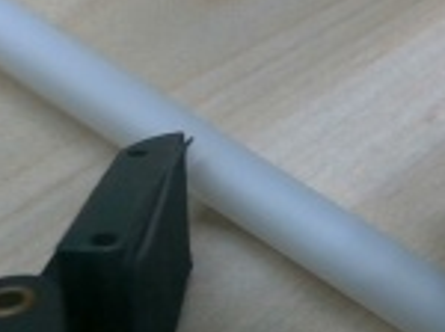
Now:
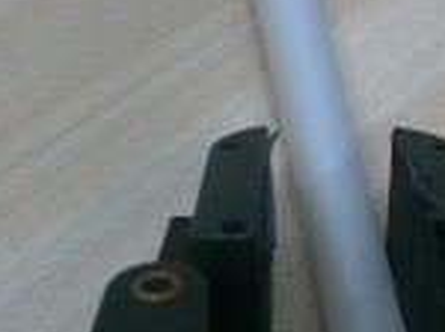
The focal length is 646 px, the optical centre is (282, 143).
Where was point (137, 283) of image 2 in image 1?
on the gripper
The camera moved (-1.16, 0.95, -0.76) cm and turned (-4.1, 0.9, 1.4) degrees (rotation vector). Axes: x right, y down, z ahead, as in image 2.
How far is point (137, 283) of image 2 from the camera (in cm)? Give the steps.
Same point in image 1: it moves with the camera, so can't triangulate
Estimated depth ≈ 6.9 cm
